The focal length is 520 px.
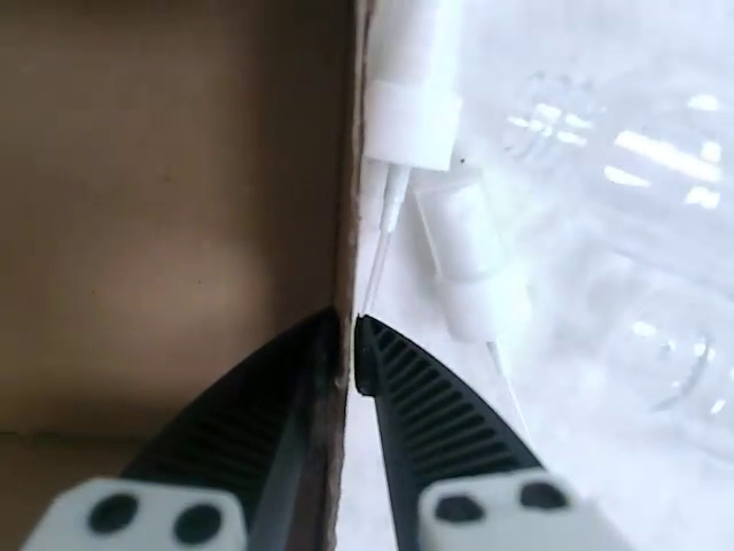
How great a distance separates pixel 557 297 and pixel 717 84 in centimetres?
6.9

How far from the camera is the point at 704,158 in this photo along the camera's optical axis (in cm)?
14.0

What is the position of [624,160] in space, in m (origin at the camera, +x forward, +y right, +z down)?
(0.140, 0.067, -0.031)

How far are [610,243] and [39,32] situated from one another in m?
0.165

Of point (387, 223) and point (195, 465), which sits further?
point (387, 223)

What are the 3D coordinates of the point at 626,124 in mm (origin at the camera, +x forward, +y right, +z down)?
(137, 66, -40)

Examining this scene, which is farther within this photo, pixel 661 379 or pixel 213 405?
pixel 661 379

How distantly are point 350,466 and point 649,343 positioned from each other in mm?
105

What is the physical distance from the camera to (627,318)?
158 millimetres

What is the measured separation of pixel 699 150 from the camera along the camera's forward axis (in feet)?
0.458

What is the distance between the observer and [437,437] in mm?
95

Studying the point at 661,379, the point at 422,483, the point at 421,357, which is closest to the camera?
the point at 422,483

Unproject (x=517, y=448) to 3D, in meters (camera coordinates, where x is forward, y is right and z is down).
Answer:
(0.091, 0.025, 0.030)

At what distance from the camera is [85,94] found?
0.140m

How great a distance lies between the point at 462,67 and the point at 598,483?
0.142m

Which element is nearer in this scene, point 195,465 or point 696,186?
point 195,465

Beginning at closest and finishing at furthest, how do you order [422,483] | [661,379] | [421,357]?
[422,483] < [421,357] < [661,379]

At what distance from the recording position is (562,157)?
0.140 m

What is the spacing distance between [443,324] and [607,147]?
2.66 inches

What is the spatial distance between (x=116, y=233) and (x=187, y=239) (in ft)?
0.068

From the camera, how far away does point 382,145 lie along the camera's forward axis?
0.437 ft

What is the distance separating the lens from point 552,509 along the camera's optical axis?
7.6 cm

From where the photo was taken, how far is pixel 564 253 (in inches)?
5.89
